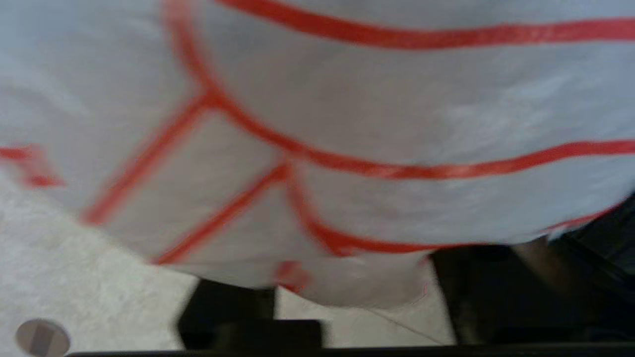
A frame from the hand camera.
The point at (375,320) appears at a camera distance of 15.2 in.
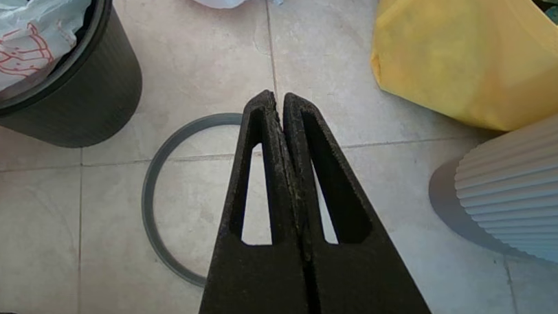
The point at (543,145) appears at a camera distance of 17.1 in.
